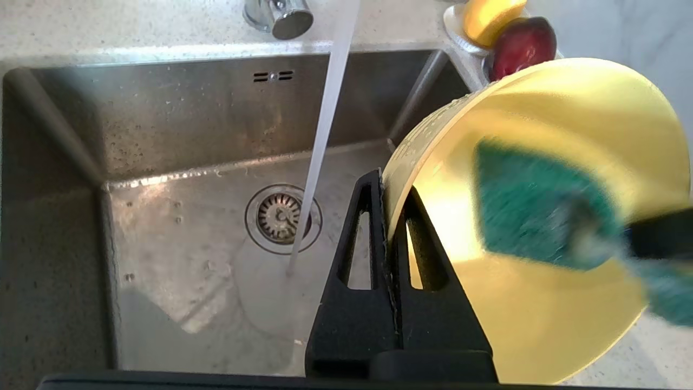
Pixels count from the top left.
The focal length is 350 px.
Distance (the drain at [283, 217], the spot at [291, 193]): 43 mm
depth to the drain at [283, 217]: 538 mm
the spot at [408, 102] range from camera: 566 mm
